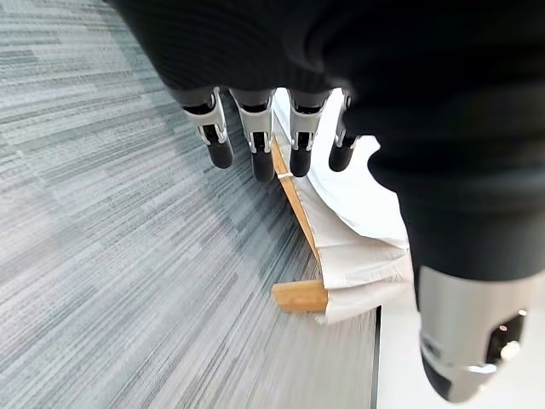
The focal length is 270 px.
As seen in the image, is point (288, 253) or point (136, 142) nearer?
point (136, 142)

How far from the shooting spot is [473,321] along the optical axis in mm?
62

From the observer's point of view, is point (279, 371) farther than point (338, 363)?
No

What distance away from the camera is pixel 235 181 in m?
0.89

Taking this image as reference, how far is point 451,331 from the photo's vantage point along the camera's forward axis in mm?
66

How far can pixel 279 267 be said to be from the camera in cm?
100.8

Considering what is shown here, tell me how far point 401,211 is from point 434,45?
37mm

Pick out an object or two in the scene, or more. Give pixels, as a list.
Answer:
- bed leg [300, 295]

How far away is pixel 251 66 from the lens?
0.07 meters

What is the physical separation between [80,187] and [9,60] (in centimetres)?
24.5

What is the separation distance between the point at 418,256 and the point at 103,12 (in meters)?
0.87

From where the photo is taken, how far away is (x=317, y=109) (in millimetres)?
129

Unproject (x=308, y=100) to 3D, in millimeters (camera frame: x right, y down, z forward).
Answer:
(13, -50, 112)

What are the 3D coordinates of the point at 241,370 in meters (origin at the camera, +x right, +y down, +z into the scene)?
(-0.106, 0.432, 0.769)

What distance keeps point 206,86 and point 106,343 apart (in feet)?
1.97

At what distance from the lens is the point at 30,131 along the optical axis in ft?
1.56

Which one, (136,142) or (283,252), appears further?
(283,252)

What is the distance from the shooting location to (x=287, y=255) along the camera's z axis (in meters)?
1.06
